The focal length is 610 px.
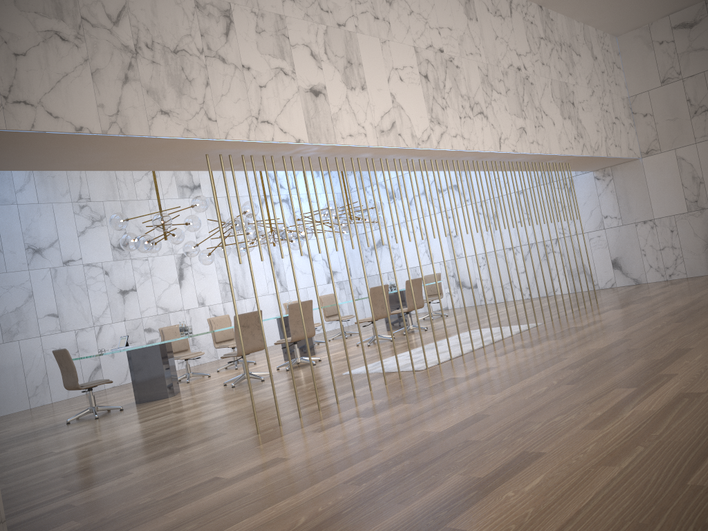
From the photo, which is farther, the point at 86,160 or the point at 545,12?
the point at 545,12

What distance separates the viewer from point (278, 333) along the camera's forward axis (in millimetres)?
15221

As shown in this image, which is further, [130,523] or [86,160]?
[86,160]

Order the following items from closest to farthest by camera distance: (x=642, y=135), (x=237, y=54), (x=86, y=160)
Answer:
(x=86, y=160)
(x=237, y=54)
(x=642, y=135)

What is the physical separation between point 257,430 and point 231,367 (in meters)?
6.50

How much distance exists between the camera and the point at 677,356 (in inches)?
202

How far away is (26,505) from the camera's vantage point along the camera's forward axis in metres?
4.35

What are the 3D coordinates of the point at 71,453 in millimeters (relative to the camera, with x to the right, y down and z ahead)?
(-2753, 1837, 5977)

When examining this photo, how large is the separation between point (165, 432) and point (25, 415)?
5.33m

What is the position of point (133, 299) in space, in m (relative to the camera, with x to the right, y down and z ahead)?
(-4.58, 0.70, 12.71)

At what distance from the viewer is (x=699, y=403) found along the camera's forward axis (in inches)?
146

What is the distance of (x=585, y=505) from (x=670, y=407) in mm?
1504

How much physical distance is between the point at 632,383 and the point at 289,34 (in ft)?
14.1

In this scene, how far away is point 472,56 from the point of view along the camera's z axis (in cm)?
823

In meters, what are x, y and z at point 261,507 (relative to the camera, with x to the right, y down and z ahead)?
(-0.51, 1.32, 3.35)

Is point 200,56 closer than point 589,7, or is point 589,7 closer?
point 200,56

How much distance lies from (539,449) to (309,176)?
1401cm

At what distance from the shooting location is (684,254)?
39.2 ft

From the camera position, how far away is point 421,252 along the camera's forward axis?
1635cm

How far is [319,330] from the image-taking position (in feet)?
53.1

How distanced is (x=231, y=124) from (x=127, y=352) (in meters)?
4.94

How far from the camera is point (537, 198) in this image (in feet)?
45.6

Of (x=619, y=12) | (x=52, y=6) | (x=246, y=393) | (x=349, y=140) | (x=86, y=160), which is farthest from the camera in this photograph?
(x=619, y=12)
